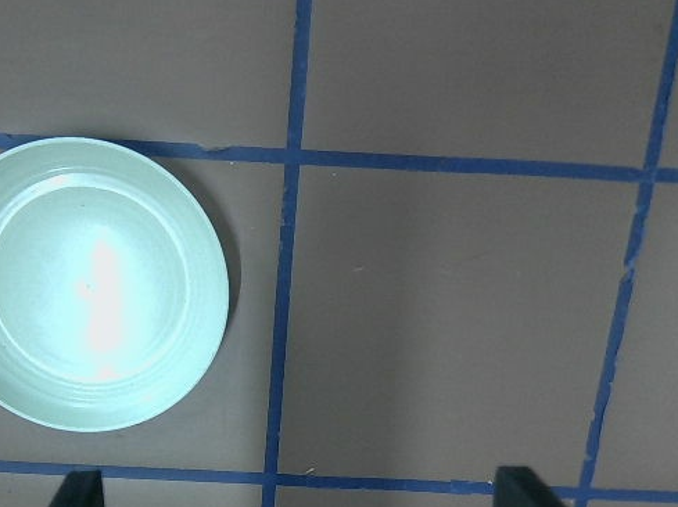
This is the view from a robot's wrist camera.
**how should the end effector move to reach the plate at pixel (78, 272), relative to itself
Answer in cm. Round it. Leave out the unit. Positive means right and down and forward.**
[-14, -1, 29]

